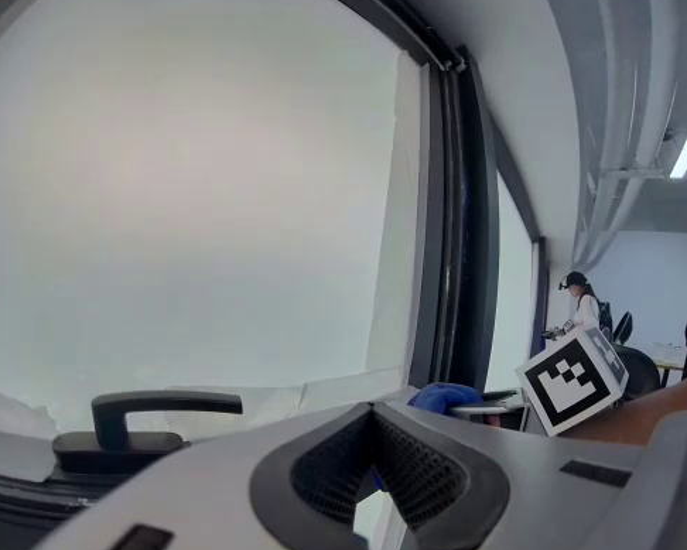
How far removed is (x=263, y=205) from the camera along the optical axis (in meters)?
0.217

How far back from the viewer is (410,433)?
0.065m

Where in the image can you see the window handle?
(112,422)

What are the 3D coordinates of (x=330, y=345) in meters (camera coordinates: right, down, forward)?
(-0.018, 0.087, 0.257)

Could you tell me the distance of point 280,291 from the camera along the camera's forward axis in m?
0.225

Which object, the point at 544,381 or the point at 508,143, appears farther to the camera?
the point at 508,143

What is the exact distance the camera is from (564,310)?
1721 millimetres

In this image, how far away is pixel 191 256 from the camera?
17.6 centimetres

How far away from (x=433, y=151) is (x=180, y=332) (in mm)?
468

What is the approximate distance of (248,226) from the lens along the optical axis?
0.681 feet

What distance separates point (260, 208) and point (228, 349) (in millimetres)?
143

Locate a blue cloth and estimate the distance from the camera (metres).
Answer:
(437, 398), 0.202 metres

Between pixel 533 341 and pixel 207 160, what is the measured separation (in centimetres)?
229.6

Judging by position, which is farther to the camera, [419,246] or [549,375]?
[419,246]

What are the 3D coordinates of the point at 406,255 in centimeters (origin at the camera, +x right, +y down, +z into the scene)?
(10.5, -3.5, 35.0)

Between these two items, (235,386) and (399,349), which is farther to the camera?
(399,349)

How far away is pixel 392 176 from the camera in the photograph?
1.099ft

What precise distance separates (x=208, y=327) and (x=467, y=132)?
20.36 inches

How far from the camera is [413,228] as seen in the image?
1.191 ft
